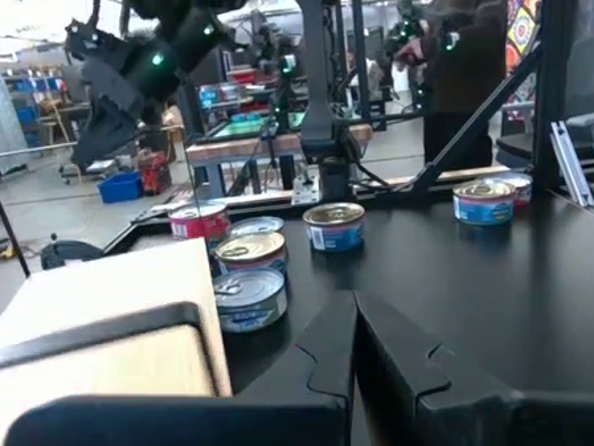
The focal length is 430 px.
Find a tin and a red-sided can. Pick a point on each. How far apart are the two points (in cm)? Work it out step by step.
Tin: at (252, 301), depth ≈ 43.0 cm
Red-sided can: at (199, 219), depth ≈ 61.9 cm
Difference in the image plane ≈ 13.9 cm
Depth difference = 61.9 − 43.0 = 18.9 cm
Distance = √(difference in the image plane² + depth difference²) = √(13.9² + 18.9²) = 23.5 cm
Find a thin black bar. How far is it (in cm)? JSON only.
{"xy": [554, 54], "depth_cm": 68.6}
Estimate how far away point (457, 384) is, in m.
0.061
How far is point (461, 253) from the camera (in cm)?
54.2
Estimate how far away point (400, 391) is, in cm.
6.7
